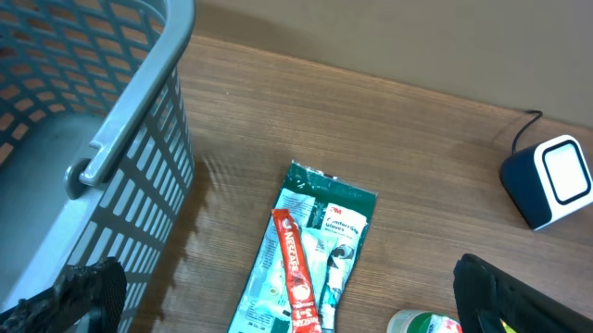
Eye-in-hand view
Should the end effector go left or right so it's aligned with the grey plastic lattice basket near [97, 157]?
[A] left
[B] right

A

Please report the distance between the lens and the grey plastic lattice basket near [97, 157].
[A] 52 mm
[B] 158 mm
[C] 109 mm
[D] 76 mm

B

In the picture from the camera on the wrist, what's the up/down difference between the grey plastic lattice basket near [97, 157] and the gripper's direction line?

up by 7 mm

